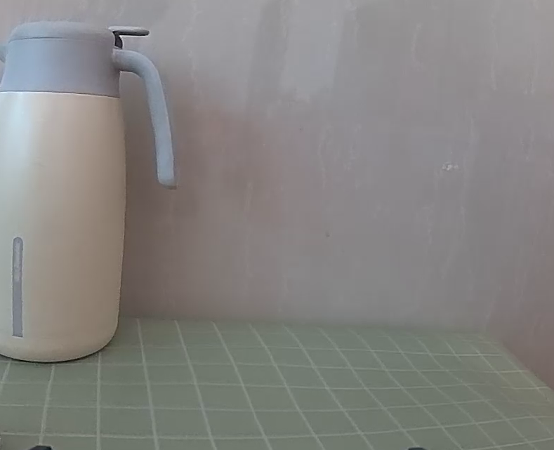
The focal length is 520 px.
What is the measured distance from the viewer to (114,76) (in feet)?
1.260

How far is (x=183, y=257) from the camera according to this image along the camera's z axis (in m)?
0.515

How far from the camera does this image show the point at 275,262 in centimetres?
54.4

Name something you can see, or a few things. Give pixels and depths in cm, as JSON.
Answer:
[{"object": "cream thermos jug", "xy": [47, 217], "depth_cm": 35.7}]

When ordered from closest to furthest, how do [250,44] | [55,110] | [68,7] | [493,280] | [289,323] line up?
[55,110], [68,7], [250,44], [289,323], [493,280]

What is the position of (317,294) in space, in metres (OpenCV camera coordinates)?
(0.044, 0.075, 0.564)

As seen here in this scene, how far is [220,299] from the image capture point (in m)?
0.532

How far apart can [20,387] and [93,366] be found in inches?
2.59

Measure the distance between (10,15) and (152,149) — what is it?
0.199m

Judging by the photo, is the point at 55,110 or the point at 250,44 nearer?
the point at 55,110

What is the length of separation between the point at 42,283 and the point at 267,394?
0.193m

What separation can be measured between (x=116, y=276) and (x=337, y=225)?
0.245m

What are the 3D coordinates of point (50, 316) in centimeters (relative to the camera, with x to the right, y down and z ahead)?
(-17.1, 6.5, 36.6)

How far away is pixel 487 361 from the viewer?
0.547m

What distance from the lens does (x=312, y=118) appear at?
53.1 cm

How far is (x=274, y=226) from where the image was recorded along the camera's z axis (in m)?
0.537

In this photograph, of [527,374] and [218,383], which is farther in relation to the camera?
[527,374]

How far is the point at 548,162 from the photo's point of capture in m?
0.630
